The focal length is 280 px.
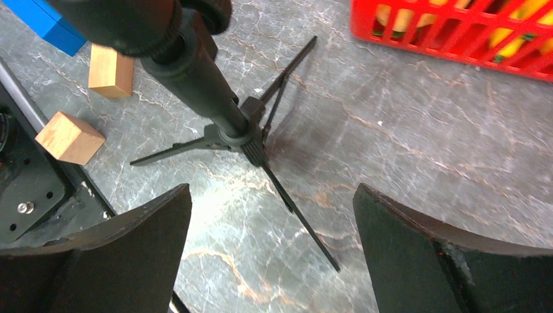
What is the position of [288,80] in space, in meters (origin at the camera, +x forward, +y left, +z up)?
(0.242, -0.012, 0.066)

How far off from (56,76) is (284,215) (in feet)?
0.84

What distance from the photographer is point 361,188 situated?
0.14 m

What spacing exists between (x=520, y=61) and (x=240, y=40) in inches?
8.44

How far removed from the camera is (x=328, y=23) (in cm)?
24.6

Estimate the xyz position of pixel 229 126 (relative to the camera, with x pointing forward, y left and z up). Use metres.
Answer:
(0.138, 0.022, 0.015)

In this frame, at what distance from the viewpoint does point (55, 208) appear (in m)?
0.24

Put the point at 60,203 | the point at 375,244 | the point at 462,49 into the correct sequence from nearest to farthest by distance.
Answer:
the point at 375,244 < the point at 462,49 < the point at 60,203

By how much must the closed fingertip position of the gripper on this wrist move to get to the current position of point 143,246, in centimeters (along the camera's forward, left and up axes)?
(-5.5, 4.3, -1.3)

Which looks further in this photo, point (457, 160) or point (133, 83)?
point (133, 83)

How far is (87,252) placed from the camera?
6.6 cm

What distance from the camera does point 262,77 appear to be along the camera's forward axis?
0.801 feet

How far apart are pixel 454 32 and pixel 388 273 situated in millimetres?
164

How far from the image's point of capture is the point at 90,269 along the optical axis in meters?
0.07

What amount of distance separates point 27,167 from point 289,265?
0.796 feet

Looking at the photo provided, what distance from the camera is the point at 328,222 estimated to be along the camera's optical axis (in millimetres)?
217

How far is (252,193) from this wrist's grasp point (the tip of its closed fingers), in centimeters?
8.1

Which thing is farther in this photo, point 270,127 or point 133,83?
point 133,83

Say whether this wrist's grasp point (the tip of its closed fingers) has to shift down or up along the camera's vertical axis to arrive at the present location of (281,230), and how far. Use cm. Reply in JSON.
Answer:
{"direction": "down", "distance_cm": 4.0}

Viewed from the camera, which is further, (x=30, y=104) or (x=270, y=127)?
(x=30, y=104)

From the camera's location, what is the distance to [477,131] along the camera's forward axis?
21.6 centimetres

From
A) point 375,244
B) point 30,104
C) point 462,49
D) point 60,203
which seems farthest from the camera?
point 30,104

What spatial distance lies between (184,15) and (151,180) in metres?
0.19

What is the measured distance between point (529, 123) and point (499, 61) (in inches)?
2.17

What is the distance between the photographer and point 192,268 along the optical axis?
8.78 inches

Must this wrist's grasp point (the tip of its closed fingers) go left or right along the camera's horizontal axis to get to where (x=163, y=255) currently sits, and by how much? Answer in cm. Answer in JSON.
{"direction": "left", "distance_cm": 4.2}

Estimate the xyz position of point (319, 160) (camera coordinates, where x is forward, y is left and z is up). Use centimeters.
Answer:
(22.6, -3.5, -0.3)
